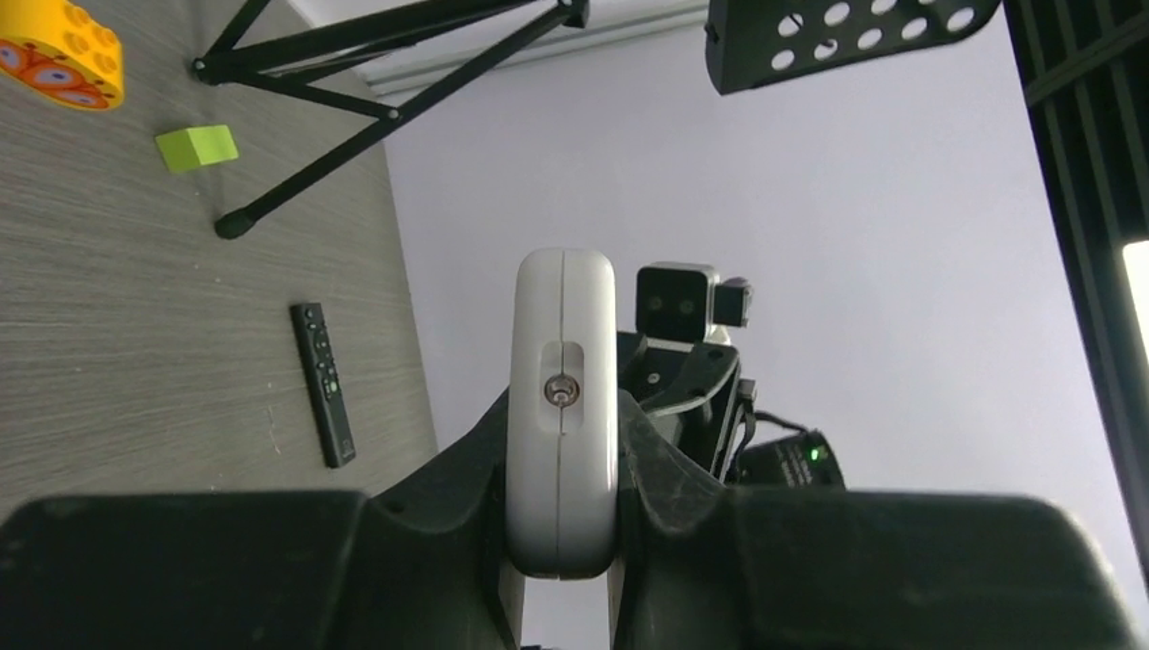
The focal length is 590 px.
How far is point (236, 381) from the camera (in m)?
0.426
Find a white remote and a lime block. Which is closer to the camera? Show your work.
White remote: pixel (561, 312), depth: about 9.6 cm
Lime block: pixel (198, 146), depth: about 40.0 cm
Compare the depths: 9.6 < 40.0
Closer to the camera: white remote
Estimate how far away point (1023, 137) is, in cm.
82.1
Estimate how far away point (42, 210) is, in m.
0.303
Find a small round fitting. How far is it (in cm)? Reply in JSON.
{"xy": [557, 390], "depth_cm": 9.0}
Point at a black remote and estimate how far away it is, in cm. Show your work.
Location: (323, 383)
Edges: (304, 303), (342, 465)
Apparent span = sqrt((342 - 304)^2 + (465 - 303)^2) = 166 px
Actual span: about 15.0 cm
Depth = focal length * actual span / apparent span = 590 * 15.0 / 166 = 53.3 cm
